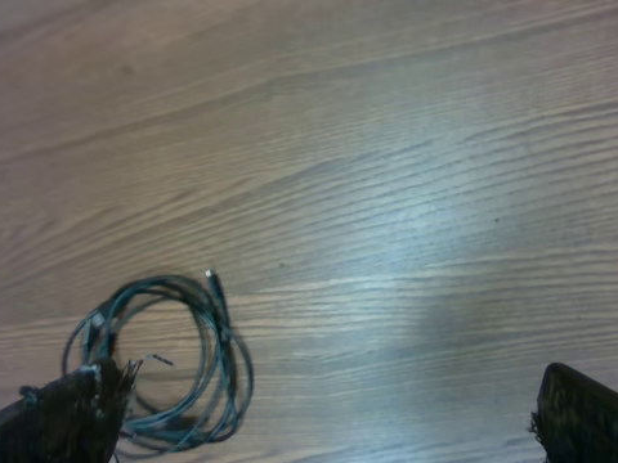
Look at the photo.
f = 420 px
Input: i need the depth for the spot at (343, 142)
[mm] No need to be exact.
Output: 425 mm.
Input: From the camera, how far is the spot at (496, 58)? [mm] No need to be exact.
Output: 384 mm.
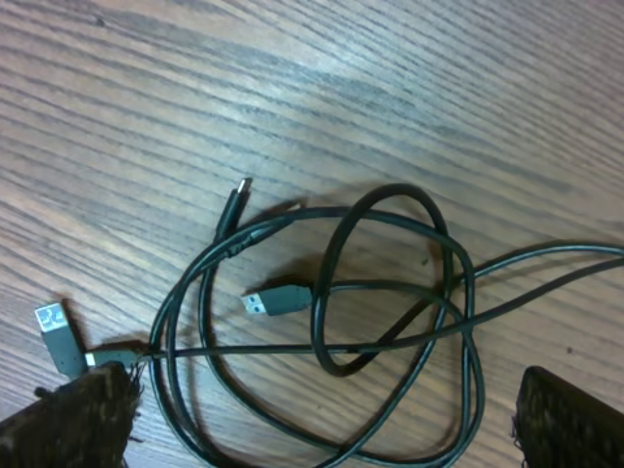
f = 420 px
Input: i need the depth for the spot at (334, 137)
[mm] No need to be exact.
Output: 204 mm.
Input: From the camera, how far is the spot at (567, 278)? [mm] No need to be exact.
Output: 215 mm.
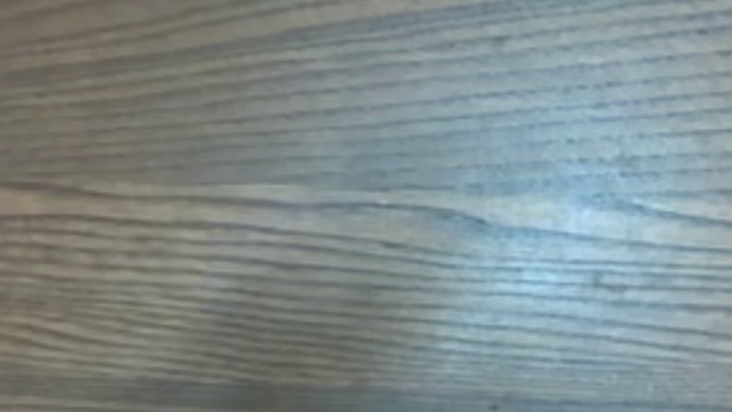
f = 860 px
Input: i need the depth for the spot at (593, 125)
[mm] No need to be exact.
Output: 316 mm.
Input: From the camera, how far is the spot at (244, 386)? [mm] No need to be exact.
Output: 313 mm.
